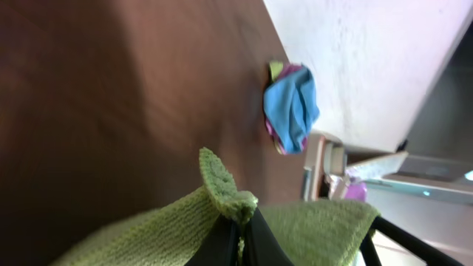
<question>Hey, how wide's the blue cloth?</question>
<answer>10.9cm or so.</answer>
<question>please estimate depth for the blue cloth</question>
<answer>I'd say 50.2cm.</answer>
